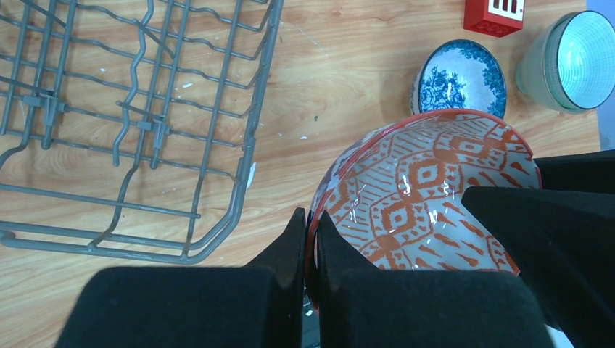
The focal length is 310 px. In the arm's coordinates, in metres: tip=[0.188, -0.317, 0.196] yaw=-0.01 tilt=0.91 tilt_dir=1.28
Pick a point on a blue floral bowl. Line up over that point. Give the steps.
Blue floral bowl: at (460, 77)
Going straight down, the gripper lands at: (252, 192)
Error right in the picture ≈ 0.239 m
Error up in the picture ≈ 0.138 m
Picture right, in the arm's axes = (cos(yaw), sin(yaw)) = (cos(-0.01), sin(-0.01)) = (1.000, -0.010)
Picture up, in the arm's axes = (-sin(yaw), cos(yaw)) = (0.010, 1.000)
Move = error right · picture right + error up · picture up = 0.239 · (1.000, -0.010) + 0.138 · (0.010, 1.000) = (0.240, 0.136) m
Goal = tip + move = (0.188, -0.317) + (0.240, 0.136) = (0.428, -0.181) m
Length of the move = √(0.240² + 0.136²) = 0.276 m
Lined up before the move (within 0.02 m)? 0.276 ≥ 0.02, so no
